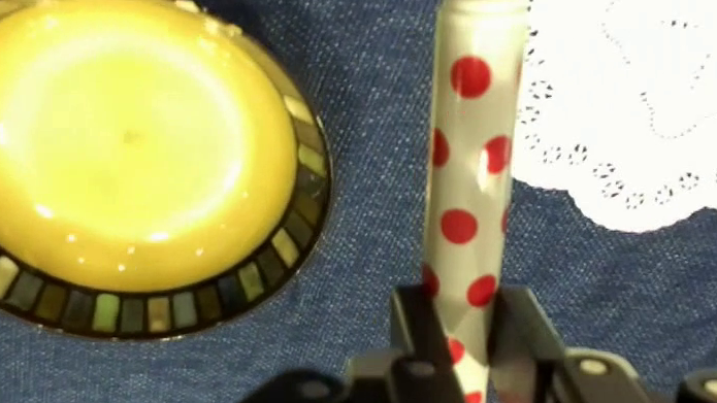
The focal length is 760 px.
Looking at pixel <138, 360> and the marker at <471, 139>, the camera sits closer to the marker at <471, 139>.
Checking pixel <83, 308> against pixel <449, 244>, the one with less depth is pixel <449, 244>.
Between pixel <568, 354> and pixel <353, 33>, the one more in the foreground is pixel <568, 354>.
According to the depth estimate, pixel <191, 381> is 502 mm from the camera.
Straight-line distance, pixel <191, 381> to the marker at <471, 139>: 400 mm.
